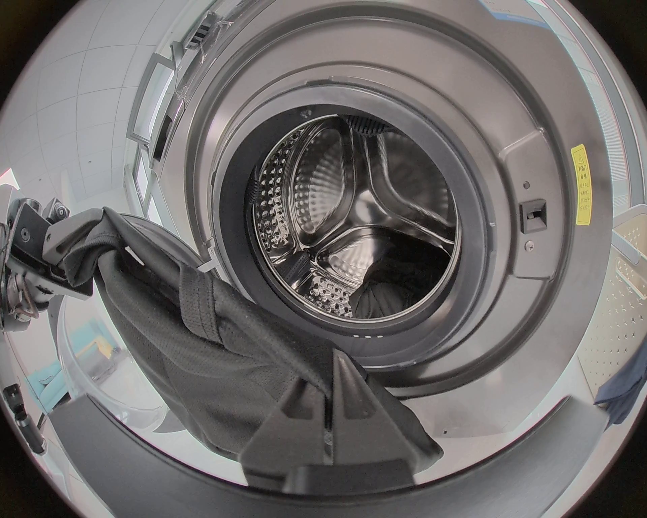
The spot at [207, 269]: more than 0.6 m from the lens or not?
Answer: No
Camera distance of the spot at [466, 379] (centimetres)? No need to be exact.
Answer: 14 cm
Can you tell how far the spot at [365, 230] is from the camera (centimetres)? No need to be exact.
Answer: 43 cm
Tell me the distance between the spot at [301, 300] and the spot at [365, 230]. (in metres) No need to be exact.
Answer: 0.23 m
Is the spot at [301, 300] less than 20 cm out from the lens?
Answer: No
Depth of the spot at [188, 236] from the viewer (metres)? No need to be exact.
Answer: 0.29 m
